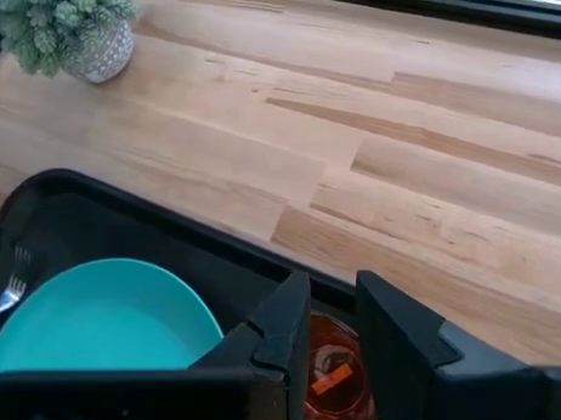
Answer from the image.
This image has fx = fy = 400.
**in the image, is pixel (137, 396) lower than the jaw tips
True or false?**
true

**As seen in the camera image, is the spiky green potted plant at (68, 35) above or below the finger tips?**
above

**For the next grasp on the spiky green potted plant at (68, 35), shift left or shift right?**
left

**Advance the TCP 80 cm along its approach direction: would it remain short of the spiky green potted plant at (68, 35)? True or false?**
false

